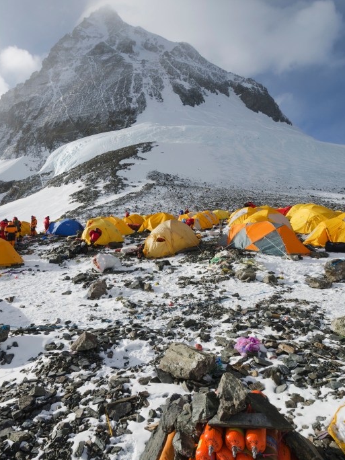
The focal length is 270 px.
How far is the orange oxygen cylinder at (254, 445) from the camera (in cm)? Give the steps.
Opposite edges: (255, 429), (255, 459)
True size ~ 31.9 cm
Size in the image = 459 - 429 = 30 px
Distance = focal length * true size / size in the image = 270 * 31.9 / 30 = 287.1 cm
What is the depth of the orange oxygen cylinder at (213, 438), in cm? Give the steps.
Opposite edges: (206, 424), (217, 452)
True size ~ 33.2 cm
Size in the image = sqrt((217 - 206)**2 + (452 - 424)**2) = 30 px
Distance = focal length * true size / size in the image = 270 * 33.2 / 30 = 298.8 cm
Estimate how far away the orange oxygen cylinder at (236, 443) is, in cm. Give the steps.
Opposite edges: (235, 428), (235, 458)
True size ~ 32.4 cm
Size in the image = 458 - 428 = 30 px
Distance = focal length * true size / size in the image = 270 * 32.4 / 30 = 291.6 cm
